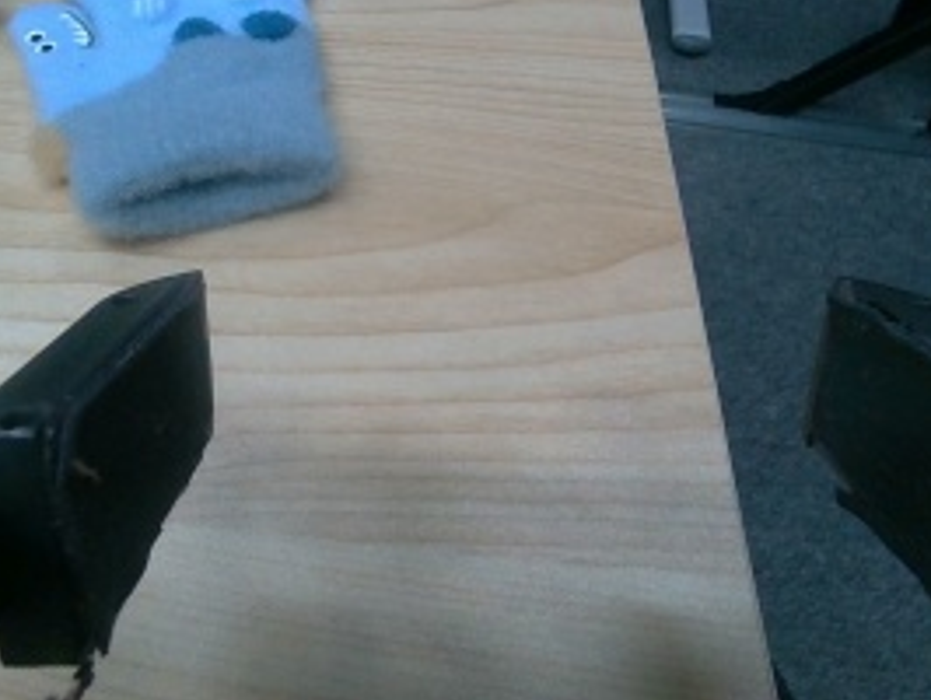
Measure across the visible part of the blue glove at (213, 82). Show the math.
Real size ≈ 6.9 cm
Edge pixels: (35, 106), (319, 69)
Size in pixels = √((319 − 35)² + (106 − 69)²) = 286 px
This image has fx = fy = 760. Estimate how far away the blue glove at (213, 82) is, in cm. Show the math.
Distance from the camera = focal length × real size / size in pixels = 760 × 6.9 / 286 = 18.3 cm
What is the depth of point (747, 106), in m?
1.29
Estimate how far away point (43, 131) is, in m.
0.18
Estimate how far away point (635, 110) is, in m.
0.21
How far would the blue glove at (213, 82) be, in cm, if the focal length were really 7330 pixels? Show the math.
Distance from the camera = focal length × real size / size in pixels = 7330 × 6.9 / 286 = 176.8 cm
